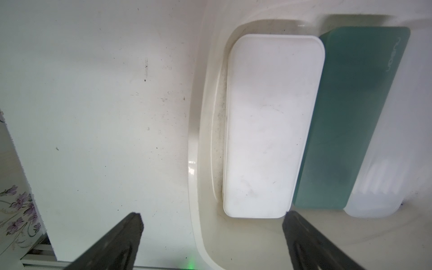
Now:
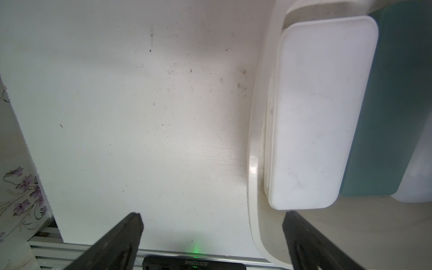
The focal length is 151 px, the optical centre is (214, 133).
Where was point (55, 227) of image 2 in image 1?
[48, 243]
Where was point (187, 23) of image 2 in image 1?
[180, 56]
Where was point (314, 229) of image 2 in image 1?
on the gripper
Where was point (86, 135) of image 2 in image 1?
[82, 157]
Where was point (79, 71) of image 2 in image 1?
[76, 98]
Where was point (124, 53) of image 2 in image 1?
[120, 82]
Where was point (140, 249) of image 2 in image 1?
[134, 266]
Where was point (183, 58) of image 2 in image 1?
[176, 87]
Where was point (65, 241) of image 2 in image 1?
[58, 259]
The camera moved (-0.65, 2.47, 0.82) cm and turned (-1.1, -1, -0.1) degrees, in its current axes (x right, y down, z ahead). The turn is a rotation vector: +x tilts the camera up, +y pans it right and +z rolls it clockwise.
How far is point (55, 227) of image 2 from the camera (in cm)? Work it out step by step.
Same point in image 1: (48, 243)
Lens distortion: small, but non-square pixels can throw off triangulation
Depth by eye ≈ 30.7 cm
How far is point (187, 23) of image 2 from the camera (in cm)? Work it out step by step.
Same point in image 1: (180, 56)
Lens distortion: small, but non-square pixels can throw off triangulation
Depth by eye ≈ 15.8 cm
